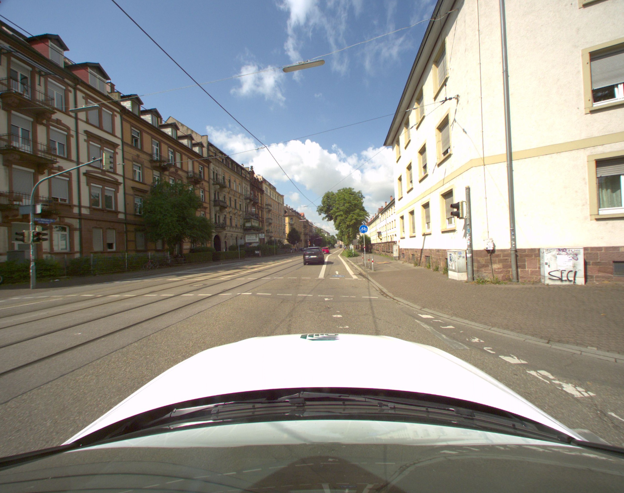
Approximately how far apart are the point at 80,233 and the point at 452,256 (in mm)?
26707

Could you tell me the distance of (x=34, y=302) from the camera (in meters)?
7.85

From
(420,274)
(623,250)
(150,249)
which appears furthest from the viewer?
(150,249)

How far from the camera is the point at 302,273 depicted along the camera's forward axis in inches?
529

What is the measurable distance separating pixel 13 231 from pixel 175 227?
31.4 feet

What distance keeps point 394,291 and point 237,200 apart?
45501 millimetres

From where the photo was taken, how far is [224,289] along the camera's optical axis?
8.96m

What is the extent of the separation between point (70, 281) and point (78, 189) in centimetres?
963

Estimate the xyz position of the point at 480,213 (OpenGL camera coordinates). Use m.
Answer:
(5.50, 1.04, -7.83)

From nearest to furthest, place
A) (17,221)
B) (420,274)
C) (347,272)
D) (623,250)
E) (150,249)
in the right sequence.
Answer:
(623,250)
(420,274)
(347,272)
(17,221)
(150,249)

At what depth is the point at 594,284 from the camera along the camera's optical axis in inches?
245

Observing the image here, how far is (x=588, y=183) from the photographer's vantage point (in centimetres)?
665

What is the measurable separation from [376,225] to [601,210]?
71690mm

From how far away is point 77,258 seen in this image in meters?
17.1

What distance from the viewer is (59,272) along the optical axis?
1476cm

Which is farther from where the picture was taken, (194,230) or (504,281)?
(194,230)

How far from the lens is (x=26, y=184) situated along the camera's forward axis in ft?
53.3

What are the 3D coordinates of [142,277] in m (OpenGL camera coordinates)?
(-11.87, -2.18, -15.94)

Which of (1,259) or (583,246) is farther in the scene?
(1,259)

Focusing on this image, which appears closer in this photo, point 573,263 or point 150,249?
point 573,263

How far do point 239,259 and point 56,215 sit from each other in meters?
19.8

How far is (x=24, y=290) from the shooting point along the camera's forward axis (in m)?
11.6

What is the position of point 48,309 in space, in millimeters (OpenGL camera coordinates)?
(-7817, -1860, -6820)
